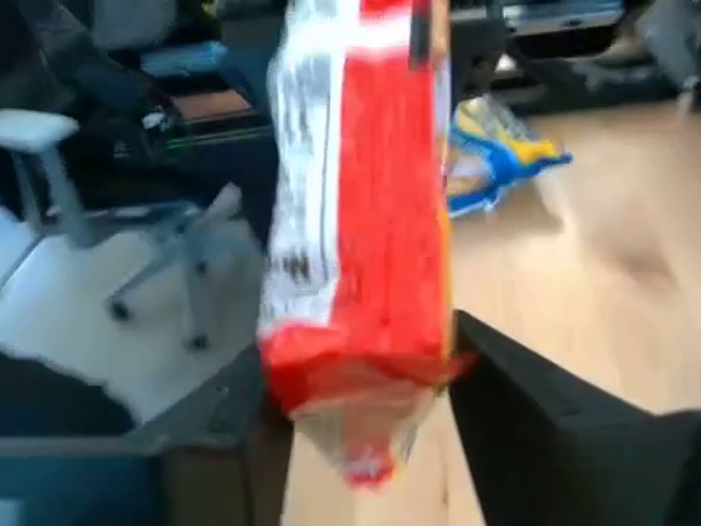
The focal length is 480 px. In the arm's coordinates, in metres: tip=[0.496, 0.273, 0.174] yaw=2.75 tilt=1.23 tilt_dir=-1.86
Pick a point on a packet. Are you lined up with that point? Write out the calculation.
Packet: at (362, 249)
Spot straight below the gripper: (366, 346)
Offset right in the image ≈ 0.008 m
Offset up in the image ≈ -0.011 m, after correcting for the viewing angle (in raw pixels, the point is above the landing spot)
Image right, in the arm's axes = (cos(yaw), sin(yaw)) = (cos(2.75), sin(2.75)) = (-0.924, 0.382)
Image up, in the arm's axes = (-sin(yaw), cos(yaw)) = (-0.382, -0.924)
Move = offset right * image right + offset up * image up = 0.008 * (-0.924, 0.382) + (-0.011) * (-0.382, -0.924) = (-0.003, 0.013) m
Target = tip + move = (0.496, 0.273) + (-0.003, 0.013) = (0.493, 0.286) m
Distance to move = sqrt((-0.003)^2 + 0.013^2) = 0.013 m
Lined up (within 0.02 m)? 0.013 < 0.02, so yes
